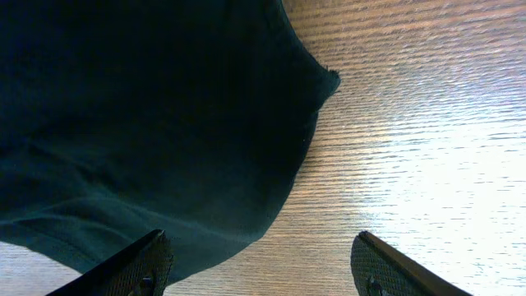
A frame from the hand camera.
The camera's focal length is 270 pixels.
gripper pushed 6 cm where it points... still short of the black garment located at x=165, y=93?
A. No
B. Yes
A. No
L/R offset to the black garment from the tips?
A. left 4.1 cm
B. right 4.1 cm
A. left 4.1 cm
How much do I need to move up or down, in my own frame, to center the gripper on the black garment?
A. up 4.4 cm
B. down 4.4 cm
A. up 4.4 cm
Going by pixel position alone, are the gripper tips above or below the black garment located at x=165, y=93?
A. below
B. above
A. below
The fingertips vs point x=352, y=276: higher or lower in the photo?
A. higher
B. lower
A. higher
